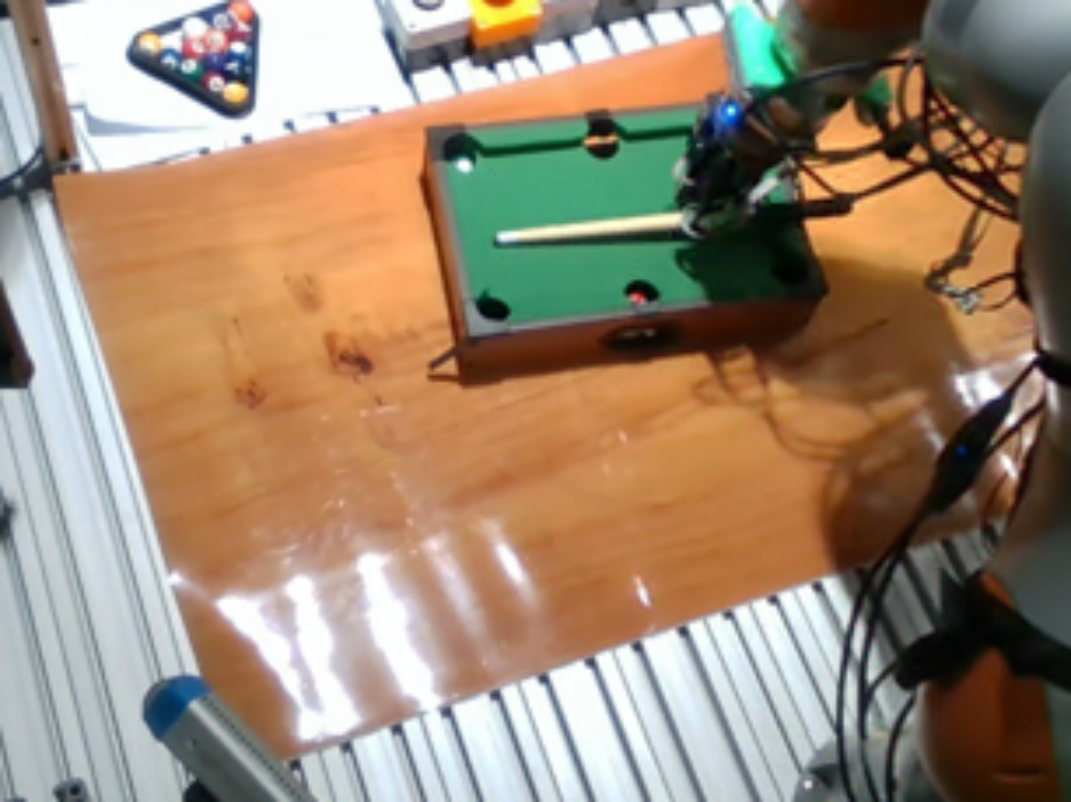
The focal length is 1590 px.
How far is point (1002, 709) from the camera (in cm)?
95.1
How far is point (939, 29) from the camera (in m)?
1.028
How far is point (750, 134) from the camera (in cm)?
134.8
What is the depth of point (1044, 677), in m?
0.938
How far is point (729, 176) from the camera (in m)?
1.408
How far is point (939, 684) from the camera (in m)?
0.985
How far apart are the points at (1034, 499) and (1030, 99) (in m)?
0.244
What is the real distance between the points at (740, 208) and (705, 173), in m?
0.103
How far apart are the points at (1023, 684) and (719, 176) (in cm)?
60.5
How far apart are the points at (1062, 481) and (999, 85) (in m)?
0.248
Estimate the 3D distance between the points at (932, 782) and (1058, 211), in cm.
37.0
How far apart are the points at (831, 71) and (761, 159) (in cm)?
13.4
